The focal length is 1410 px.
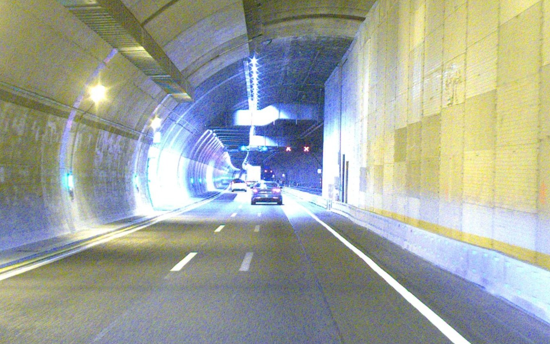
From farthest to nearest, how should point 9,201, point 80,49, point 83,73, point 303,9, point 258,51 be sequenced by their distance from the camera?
point 258,51 > point 303,9 > point 83,73 > point 80,49 > point 9,201

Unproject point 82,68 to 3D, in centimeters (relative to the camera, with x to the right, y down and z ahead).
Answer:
(-461, -245, 3390)

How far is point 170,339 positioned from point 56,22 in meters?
15.2

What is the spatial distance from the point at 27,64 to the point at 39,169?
4.70 metres

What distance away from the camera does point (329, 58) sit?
77797 mm

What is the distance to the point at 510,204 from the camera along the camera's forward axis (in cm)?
2332

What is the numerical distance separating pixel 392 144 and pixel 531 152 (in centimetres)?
2846

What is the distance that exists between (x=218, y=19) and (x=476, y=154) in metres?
18.7

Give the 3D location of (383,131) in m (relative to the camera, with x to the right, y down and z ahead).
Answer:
(4.21, -1.58, 54.80)

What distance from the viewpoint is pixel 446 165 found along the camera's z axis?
33.1 m

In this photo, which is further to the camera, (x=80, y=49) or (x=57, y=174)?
(x=57, y=174)

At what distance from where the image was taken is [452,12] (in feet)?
108

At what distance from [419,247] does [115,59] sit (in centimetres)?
1106

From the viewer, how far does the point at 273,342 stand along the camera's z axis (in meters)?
13.3

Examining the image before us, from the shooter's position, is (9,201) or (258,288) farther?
(9,201)

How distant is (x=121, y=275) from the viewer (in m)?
22.4

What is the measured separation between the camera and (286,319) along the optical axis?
15439mm

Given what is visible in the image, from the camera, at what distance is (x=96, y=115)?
39.9m

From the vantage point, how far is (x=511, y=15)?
23767 mm

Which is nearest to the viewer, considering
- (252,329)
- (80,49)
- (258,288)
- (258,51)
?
(252,329)

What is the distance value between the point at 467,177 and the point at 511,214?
5.86 metres

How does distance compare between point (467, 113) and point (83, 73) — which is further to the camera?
point (83, 73)

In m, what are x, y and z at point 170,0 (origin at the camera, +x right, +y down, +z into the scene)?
(-2.66, -4.33, 35.97)
